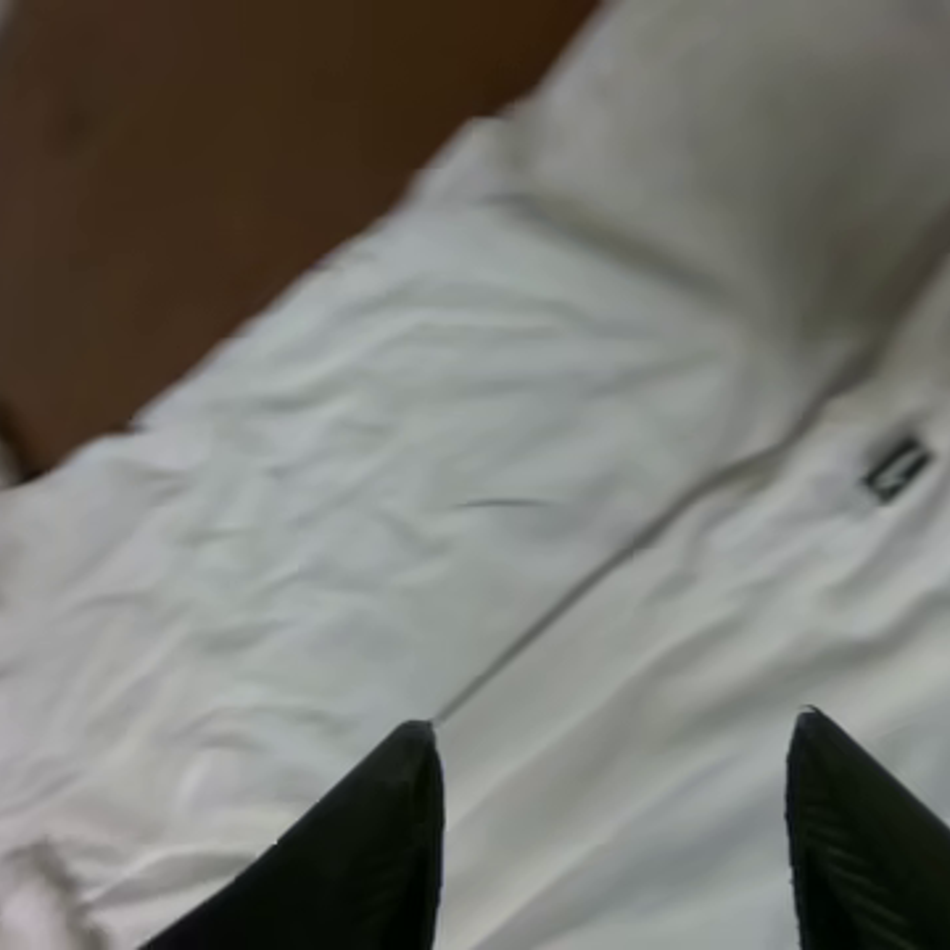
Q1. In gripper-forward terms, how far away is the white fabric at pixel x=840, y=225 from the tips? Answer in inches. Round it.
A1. The white fabric at pixel x=840, y=225: 6 inches.

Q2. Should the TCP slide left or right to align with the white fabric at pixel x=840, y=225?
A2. That's right.

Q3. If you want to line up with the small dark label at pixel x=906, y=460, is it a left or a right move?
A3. That's right.

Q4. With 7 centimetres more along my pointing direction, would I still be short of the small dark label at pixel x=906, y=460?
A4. yes

